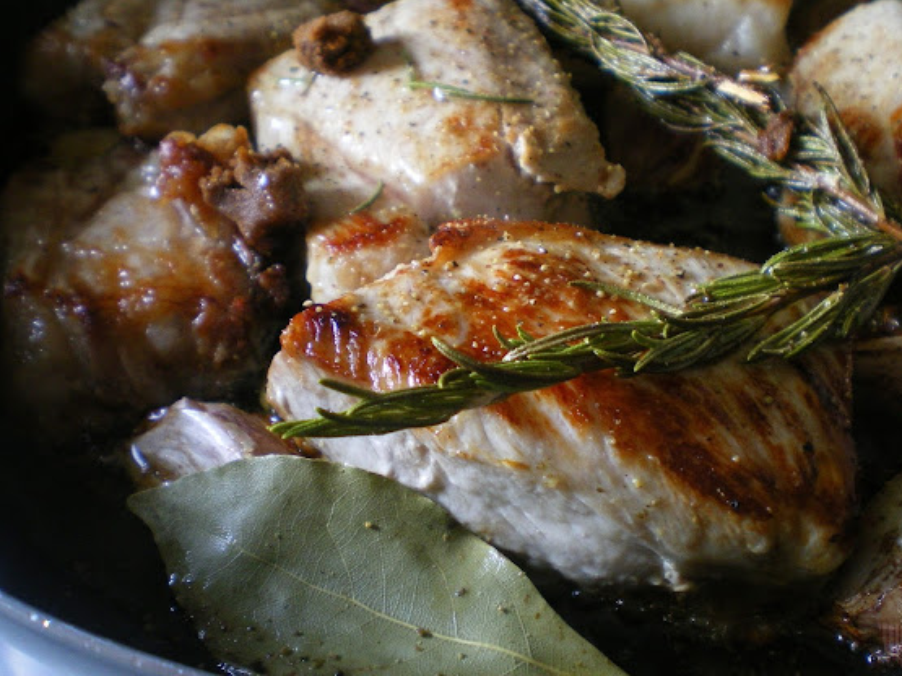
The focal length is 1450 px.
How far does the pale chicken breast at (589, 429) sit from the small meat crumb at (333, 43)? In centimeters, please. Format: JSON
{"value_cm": 9.7}
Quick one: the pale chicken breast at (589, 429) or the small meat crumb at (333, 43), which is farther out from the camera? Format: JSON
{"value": "small meat crumb"}
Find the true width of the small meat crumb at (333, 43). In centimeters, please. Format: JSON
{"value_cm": 1.4}
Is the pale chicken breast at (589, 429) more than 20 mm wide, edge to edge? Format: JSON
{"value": true}
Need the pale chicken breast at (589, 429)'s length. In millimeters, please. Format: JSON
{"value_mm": 88}
